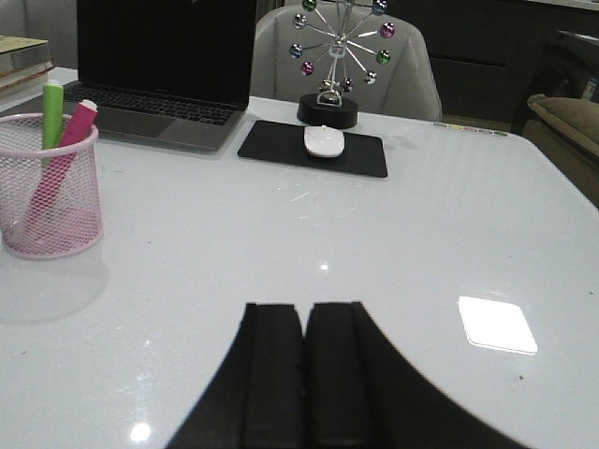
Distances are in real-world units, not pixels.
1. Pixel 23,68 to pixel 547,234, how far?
31 inches
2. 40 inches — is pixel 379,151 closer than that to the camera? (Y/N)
Y
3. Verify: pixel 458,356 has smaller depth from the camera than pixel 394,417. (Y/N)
N
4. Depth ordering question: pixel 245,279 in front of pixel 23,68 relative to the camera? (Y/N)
Y
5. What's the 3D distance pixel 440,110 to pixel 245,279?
26 inches
